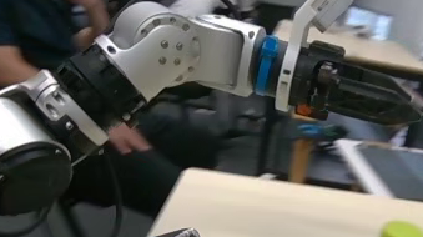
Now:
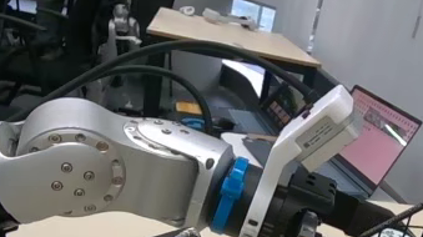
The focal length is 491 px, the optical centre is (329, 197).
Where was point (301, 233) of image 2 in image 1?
moved
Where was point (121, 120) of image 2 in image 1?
moved
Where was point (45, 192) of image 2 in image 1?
moved
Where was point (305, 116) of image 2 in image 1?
moved
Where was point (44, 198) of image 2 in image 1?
moved
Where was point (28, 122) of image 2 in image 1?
moved
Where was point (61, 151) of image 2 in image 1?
moved
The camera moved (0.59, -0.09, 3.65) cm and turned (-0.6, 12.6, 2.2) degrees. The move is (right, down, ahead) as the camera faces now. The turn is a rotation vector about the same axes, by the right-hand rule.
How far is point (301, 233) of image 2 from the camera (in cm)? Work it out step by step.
In image 1: it moved, so can't triangulate
Estimated depth ≈ 27.7 cm
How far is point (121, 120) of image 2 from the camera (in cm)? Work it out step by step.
In image 1: it moved, so can't triangulate
Estimated depth ≈ 27.7 cm
